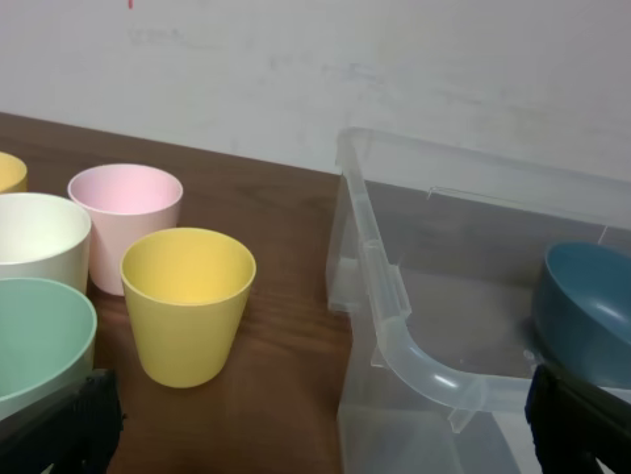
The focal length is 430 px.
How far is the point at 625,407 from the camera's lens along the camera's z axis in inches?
2.63

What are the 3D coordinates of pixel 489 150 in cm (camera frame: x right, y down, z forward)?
(24.6, -12.2, 60.3)

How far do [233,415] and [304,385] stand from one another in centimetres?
5.4

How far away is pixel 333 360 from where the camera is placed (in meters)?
0.325

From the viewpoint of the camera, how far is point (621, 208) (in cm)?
40.1

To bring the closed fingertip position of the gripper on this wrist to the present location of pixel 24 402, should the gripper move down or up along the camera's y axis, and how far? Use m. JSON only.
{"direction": "down", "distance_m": 0.033}

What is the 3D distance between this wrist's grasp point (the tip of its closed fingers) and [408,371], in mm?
68

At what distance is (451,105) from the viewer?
0.569 m

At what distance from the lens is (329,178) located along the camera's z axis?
1.996 feet

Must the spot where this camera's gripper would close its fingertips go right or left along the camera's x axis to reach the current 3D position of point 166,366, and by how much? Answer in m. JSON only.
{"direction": "left", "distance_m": 0.091}

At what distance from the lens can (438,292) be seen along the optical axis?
16.62 inches

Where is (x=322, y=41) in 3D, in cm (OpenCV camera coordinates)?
(0.9, -24.1, 52.6)

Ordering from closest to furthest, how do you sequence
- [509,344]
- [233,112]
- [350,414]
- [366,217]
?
[366,217] → [350,414] → [509,344] → [233,112]

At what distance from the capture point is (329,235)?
481 millimetres

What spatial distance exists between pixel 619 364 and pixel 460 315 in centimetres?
12.7

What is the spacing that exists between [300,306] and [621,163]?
1.782 feet

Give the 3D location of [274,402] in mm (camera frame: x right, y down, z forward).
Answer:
(-28, 110, 284)

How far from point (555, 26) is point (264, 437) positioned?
0.563 meters

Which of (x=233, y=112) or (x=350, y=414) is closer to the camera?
(x=350, y=414)

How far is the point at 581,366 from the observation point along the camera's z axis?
33.1 centimetres

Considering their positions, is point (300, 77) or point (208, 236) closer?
point (208, 236)

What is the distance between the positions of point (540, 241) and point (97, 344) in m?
0.399

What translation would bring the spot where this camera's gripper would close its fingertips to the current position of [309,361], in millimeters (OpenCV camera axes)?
(-4, 59, 224)

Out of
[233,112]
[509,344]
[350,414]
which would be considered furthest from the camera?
[233,112]

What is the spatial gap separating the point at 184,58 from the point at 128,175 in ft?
0.859

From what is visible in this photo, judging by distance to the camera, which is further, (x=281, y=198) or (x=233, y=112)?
(x=233, y=112)

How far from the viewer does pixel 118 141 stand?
56.8 centimetres
